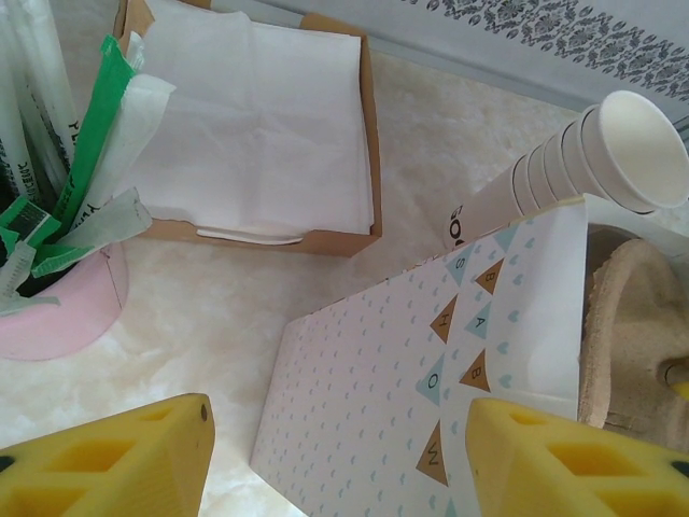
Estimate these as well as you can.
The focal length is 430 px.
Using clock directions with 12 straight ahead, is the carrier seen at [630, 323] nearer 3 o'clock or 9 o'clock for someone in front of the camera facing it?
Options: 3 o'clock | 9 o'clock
9 o'clock
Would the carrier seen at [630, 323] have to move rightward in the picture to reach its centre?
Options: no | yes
no
